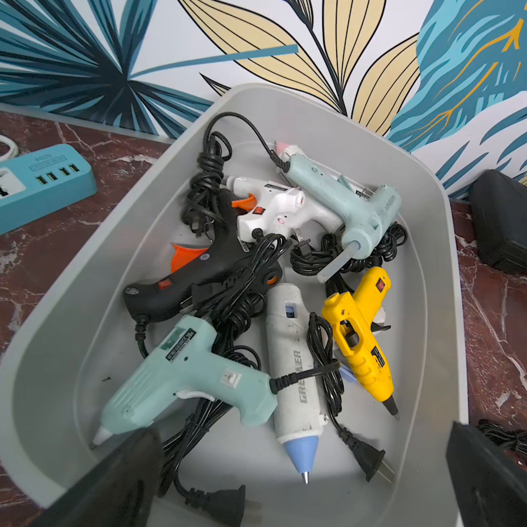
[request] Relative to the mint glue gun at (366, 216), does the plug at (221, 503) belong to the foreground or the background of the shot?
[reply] the foreground
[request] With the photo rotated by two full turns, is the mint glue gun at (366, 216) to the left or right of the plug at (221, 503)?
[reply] right
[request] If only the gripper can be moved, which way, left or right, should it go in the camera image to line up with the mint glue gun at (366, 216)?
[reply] right
